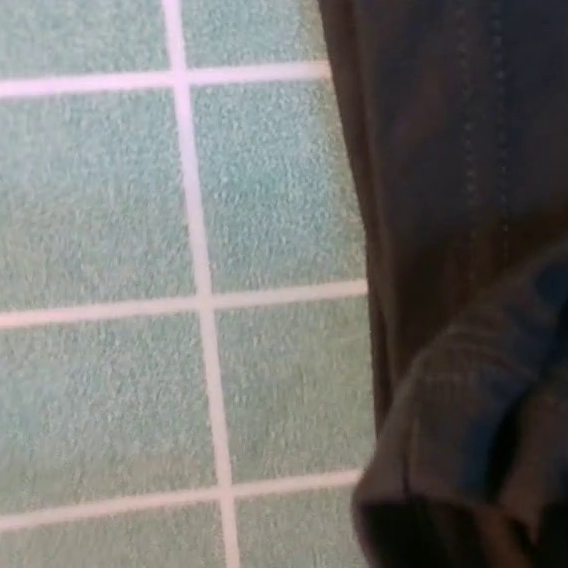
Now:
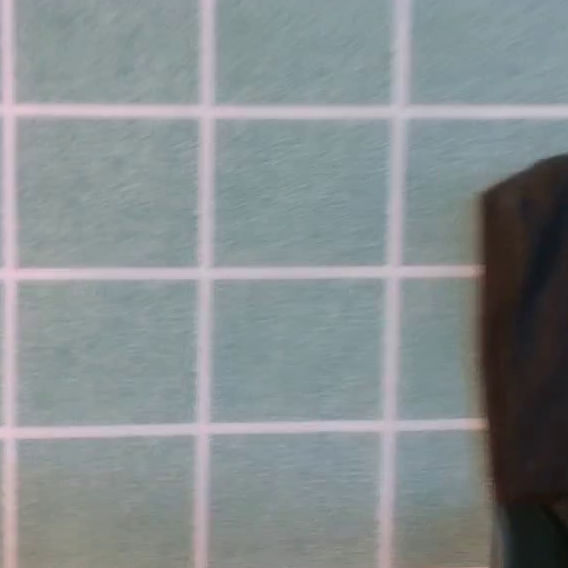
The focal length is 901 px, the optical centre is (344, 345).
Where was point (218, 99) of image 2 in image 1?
out of view
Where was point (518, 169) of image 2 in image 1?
out of view
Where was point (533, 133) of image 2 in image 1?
out of view
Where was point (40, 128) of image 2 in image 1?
out of view
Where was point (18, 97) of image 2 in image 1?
out of view
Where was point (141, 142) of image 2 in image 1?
out of view
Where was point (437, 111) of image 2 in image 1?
out of view
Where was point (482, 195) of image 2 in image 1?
out of view
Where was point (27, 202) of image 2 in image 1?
out of view
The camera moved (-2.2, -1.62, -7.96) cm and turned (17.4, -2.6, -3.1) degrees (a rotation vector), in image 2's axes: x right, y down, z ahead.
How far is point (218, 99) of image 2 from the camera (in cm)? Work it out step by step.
In image 1: out of view, so can't triangulate
Depth ≈ 22.9 cm
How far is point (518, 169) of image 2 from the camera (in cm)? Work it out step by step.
In image 1: out of view, so can't triangulate
Depth ≈ 23.7 cm
